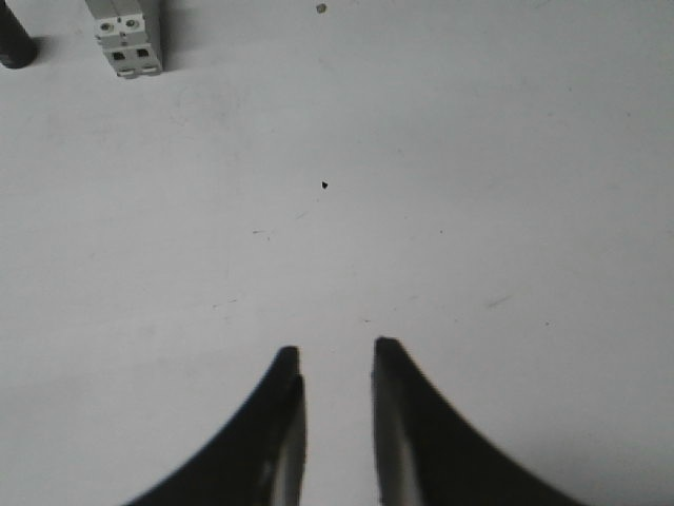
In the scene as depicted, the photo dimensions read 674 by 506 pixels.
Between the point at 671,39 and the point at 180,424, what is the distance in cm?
46.2

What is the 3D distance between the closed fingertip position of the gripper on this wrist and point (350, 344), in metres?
0.20

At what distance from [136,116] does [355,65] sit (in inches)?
6.78

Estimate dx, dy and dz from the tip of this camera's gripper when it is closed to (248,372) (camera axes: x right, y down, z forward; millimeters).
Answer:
(-54, 47, 194)

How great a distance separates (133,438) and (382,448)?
244mm

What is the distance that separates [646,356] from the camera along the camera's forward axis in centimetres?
31.0

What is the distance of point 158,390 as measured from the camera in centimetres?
30.7

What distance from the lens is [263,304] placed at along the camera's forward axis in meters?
0.33

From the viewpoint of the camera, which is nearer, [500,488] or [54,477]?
[500,488]

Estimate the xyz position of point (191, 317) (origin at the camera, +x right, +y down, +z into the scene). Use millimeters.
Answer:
(-89, 48, 325)

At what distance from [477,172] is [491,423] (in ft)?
0.55

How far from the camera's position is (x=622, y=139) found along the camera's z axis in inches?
14.85

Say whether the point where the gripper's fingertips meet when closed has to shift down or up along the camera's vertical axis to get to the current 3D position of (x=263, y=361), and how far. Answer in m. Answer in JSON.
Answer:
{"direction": "down", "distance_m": 0.040}

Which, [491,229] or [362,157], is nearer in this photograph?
[491,229]

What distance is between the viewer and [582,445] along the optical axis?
0.950 feet

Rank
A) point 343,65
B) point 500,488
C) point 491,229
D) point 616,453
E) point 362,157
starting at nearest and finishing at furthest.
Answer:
point 500,488 → point 616,453 → point 491,229 → point 362,157 → point 343,65

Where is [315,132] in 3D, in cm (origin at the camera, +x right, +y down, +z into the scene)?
(-1.4, -8.0, 38.4)

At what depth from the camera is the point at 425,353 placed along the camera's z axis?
313 mm

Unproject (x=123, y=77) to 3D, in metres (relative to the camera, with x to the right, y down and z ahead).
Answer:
(-0.164, -0.127, 0.408)

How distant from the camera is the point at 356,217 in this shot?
353 mm

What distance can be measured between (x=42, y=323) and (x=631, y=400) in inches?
13.97

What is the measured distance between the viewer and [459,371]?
1.009 ft

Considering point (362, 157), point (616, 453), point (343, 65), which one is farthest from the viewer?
point (343, 65)

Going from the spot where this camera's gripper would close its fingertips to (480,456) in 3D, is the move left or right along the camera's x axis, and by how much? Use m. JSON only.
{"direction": "right", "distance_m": 0.017}

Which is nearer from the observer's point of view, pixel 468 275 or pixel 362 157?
pixel 468 275

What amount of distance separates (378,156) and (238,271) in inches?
5.09

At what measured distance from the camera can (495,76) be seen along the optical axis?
40.4 centimetres
